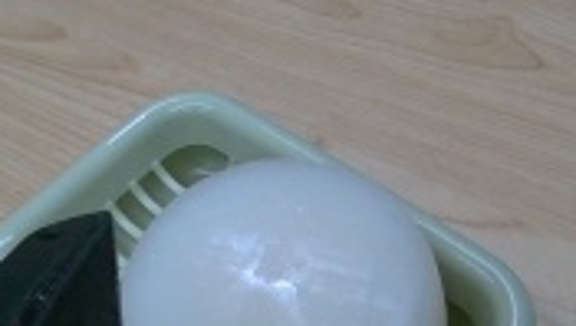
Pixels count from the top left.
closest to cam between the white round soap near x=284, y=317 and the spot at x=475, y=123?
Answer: the white round soap near x=284, y=317
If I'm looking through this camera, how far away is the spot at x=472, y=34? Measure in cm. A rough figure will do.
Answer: 25 cm
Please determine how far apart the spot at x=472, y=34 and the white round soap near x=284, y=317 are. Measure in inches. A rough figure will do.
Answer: 6 in
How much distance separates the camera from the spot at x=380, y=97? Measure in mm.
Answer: 239 mm
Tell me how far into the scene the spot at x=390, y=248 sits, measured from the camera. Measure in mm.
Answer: 140 mm
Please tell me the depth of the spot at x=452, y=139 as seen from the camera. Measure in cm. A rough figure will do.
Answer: 22 cm
